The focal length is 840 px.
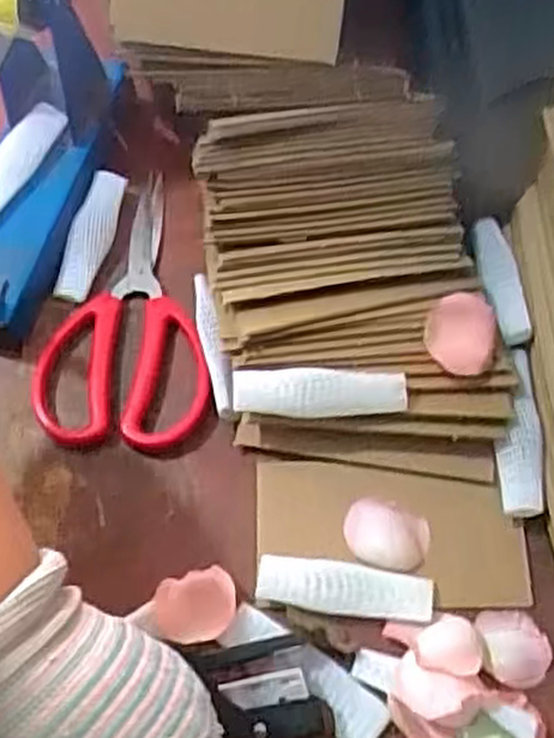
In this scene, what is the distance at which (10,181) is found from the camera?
510mm

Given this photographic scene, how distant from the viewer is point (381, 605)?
16.41 inches

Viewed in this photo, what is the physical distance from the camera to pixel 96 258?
51.9cm

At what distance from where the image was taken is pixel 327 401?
0.44 m

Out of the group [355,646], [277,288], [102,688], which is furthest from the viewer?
[277,288]

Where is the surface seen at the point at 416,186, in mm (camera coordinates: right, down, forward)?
(79, -103, 482)

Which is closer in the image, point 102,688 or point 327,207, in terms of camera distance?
point 102,688

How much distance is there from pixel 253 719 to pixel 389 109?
1.119 ft

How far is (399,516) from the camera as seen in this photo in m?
0.44

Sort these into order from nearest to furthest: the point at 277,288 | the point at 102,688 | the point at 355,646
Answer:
the point at 102,688 < the point at 355,646 < the point at 277,288

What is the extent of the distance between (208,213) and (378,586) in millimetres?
225

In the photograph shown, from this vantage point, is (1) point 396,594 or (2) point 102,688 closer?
(2) point 102,688

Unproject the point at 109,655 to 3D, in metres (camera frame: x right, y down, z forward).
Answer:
(-0.054, 0.093, 0.270)

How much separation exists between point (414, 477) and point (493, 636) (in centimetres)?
9.0

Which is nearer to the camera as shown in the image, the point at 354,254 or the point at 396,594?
the point at 396,594

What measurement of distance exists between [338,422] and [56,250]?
0.671 ft

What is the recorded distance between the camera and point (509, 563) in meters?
0.44

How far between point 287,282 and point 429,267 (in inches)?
3.10

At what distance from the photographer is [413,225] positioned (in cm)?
47.6

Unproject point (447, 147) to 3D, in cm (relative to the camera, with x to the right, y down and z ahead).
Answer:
(9.9, -12.8, 49.5)

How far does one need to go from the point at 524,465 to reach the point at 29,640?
27.9 centimetres

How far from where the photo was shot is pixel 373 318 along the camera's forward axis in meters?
0.46

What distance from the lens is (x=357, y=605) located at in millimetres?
417
